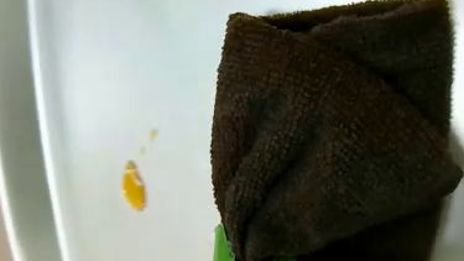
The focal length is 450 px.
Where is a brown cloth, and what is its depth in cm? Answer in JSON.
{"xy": [329, 146], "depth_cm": 11.7}
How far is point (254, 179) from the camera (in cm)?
12.1
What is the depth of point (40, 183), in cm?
23.5
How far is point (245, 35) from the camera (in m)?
0.127
